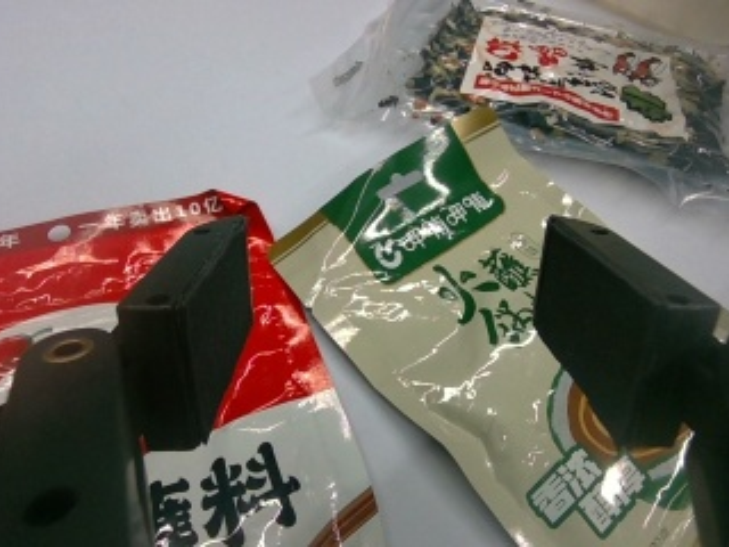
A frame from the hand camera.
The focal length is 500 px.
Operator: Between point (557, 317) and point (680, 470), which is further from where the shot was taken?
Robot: point (680, 470)
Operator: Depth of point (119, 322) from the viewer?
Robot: approximately 7.4 cm
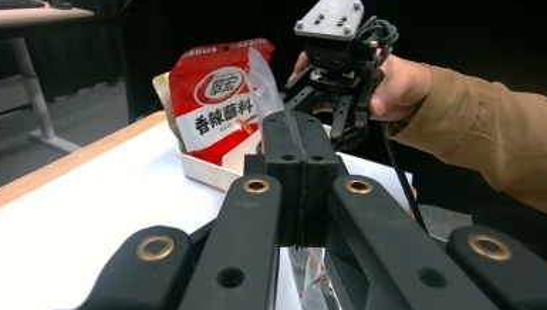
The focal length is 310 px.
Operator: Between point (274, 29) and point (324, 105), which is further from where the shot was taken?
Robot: point (274, 29)
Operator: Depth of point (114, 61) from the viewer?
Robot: approximately 249.2 cm
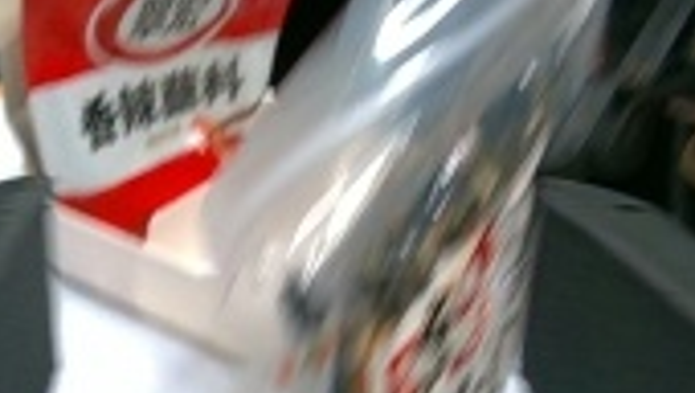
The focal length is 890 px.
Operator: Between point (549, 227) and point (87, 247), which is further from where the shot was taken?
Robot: point (87, 247)
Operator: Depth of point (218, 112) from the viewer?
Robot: approximately 52.2 cm
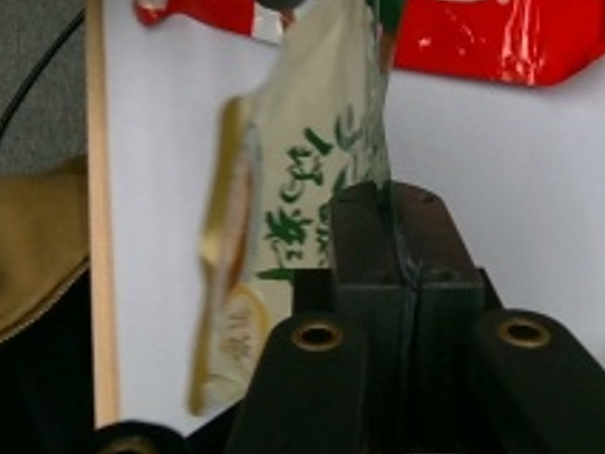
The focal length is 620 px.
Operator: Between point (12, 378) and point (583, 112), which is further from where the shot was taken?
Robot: point (12, 378)
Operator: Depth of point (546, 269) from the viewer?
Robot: approximately 23.5 cm
